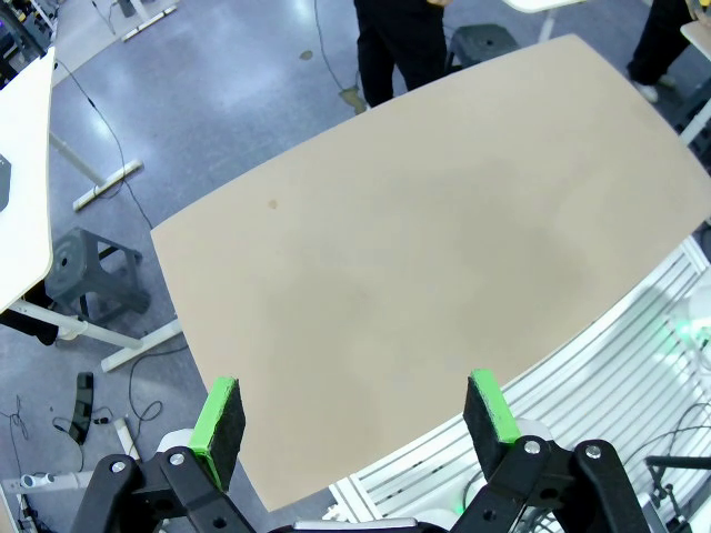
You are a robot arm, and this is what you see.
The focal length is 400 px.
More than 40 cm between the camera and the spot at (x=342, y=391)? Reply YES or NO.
YES
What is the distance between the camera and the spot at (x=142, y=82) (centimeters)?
approx. 222.3 cm
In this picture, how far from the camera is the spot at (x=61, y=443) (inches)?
approx. 59.9 in
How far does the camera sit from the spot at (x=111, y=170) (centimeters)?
approx. 199.5 cm
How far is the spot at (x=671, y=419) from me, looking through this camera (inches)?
approx. 26.0 in
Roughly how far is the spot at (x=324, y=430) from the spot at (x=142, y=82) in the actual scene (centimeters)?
approx. 260.4 cm
